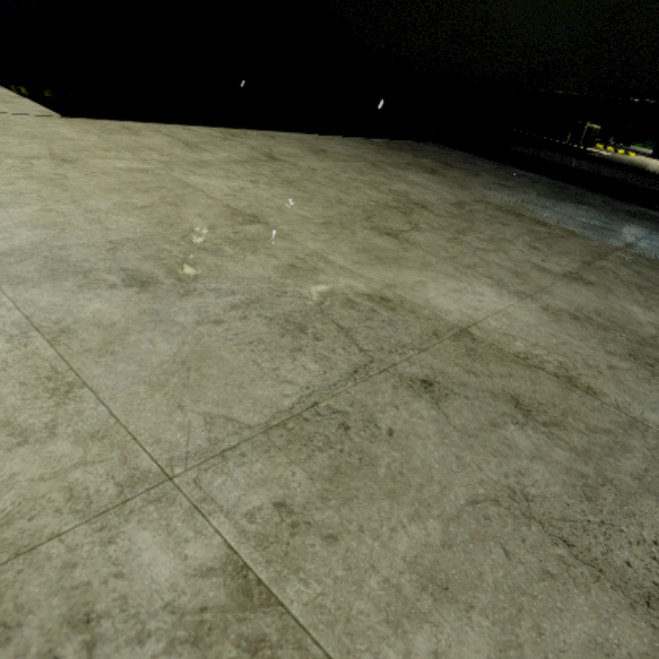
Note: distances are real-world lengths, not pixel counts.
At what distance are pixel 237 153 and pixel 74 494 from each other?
3.52 m

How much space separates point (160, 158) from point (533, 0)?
5.82m

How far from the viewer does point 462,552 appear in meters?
1.07

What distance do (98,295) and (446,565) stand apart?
1.33m

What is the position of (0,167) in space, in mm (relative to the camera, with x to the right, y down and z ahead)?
(-1670, -843, 2670)

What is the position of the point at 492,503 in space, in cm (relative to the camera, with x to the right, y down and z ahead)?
(38, 40, 119)

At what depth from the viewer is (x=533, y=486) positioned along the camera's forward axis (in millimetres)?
1265

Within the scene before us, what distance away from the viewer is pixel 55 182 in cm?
263

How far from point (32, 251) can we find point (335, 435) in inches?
53.5

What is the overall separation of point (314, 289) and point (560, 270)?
1.69 metres

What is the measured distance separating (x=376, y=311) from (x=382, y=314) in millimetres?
30

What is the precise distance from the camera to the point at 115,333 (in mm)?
1546

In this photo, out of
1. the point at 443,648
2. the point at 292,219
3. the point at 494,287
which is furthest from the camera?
the point at 292,219

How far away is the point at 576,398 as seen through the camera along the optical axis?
1.66 m

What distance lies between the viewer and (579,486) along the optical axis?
50.8 inches

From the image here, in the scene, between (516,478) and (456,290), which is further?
(456,290)

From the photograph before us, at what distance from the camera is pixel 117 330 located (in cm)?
156

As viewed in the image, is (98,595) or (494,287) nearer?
(98,595)

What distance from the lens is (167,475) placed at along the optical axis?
1.13 m

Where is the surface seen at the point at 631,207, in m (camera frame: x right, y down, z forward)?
(3.70, -1.50, 5.73)

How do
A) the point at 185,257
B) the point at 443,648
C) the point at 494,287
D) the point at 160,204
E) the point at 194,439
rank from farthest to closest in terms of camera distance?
the point at 160,204 → the point at 494,287 → the point at 185,257 → the point at 194,439 → the point at 443,648

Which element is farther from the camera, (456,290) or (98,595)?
(456,290)

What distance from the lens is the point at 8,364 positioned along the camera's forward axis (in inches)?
53.1
